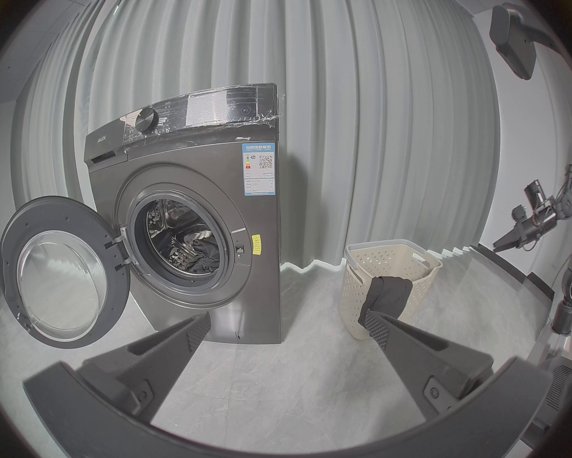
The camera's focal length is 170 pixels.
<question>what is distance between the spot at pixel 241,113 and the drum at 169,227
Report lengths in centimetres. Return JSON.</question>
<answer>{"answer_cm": 66.6}</answer>
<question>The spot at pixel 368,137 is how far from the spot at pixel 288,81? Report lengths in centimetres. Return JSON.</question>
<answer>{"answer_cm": 54.6}</answer>
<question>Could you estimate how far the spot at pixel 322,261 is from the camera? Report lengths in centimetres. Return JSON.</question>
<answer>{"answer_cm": 114.0}</answer>
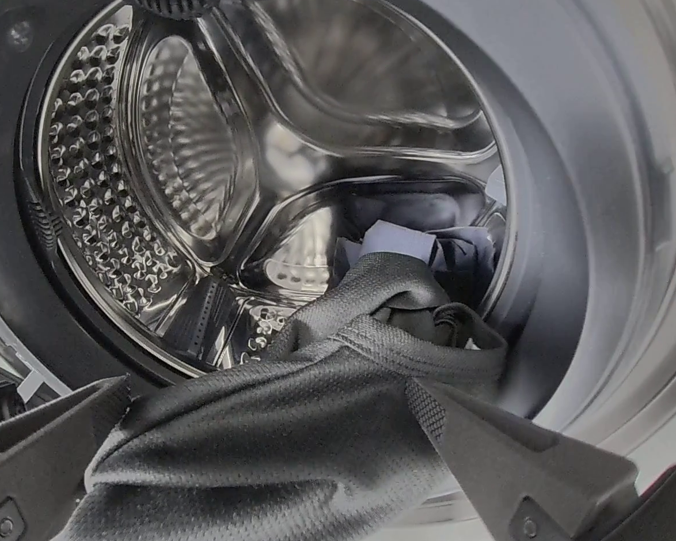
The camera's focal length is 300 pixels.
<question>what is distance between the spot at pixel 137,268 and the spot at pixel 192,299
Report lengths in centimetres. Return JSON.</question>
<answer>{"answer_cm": 9.4}</answer>
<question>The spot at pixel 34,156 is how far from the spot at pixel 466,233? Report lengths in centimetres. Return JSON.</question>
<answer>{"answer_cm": 41.6}</answer>
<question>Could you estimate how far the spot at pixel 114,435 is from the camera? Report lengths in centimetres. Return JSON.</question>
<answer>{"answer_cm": 7.6}</answer>
